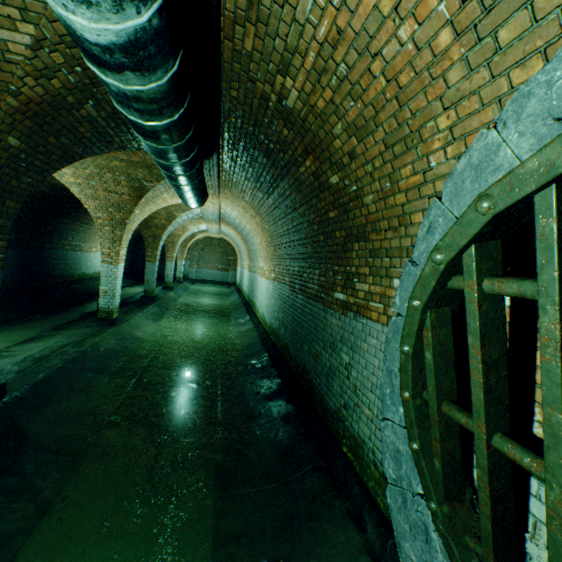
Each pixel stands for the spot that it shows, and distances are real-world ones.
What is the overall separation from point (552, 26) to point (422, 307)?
1.28 meters

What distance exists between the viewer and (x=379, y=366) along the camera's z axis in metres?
2.80

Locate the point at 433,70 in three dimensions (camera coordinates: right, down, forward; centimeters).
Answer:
(90, -124, 165)

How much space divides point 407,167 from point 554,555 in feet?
7.33

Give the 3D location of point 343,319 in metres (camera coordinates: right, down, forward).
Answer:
(0.82, 0.50, 3.67)

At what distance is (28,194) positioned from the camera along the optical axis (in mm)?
3988

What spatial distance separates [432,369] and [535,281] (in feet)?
2.37

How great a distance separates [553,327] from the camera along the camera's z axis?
93 centimetres

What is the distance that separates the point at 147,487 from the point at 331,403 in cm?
248

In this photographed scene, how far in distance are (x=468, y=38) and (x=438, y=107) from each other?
1.19 ft

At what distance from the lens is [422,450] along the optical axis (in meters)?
1.70

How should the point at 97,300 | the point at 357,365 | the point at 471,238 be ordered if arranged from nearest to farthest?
the point at 471,238
the point at 357,365
the point at 97,300

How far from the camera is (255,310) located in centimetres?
1209

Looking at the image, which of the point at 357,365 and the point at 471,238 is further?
the point at 357,365

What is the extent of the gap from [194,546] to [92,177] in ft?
25.8

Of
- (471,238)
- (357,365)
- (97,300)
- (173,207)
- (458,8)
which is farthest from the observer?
(97,300)

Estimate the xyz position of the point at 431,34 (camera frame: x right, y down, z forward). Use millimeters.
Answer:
(829, -1355, 1546)

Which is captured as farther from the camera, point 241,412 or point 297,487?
point 241,412

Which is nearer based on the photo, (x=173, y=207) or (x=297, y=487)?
(x=297, y=487)

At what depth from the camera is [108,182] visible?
7.25m

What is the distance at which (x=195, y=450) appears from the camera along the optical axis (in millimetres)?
4133

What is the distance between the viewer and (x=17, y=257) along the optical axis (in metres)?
11.3

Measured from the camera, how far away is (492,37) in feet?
4.37
